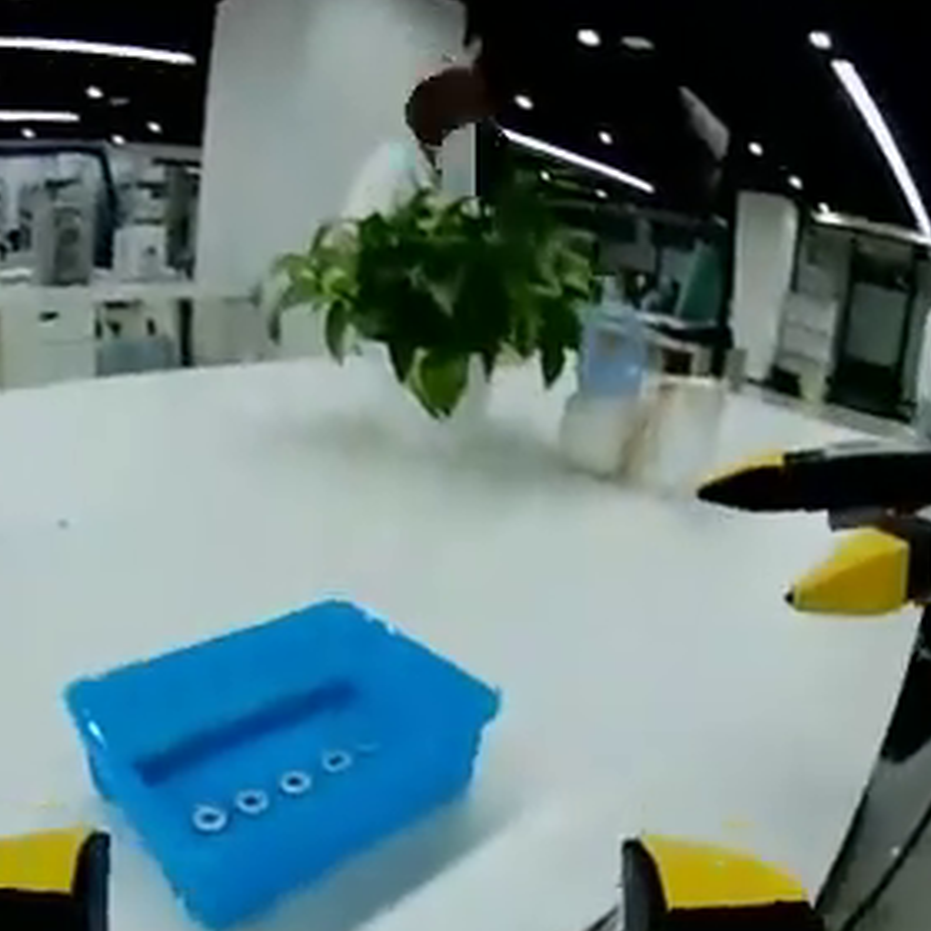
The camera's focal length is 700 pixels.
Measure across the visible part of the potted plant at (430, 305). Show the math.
Actual span ≈ 32.5 cm
Edges: (327, 338), (588, 257)
Span in the image = √((588 − 327)² + (338 − 257)²) = 273 px
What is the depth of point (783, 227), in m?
4.70
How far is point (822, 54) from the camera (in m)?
2.58
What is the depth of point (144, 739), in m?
0.31
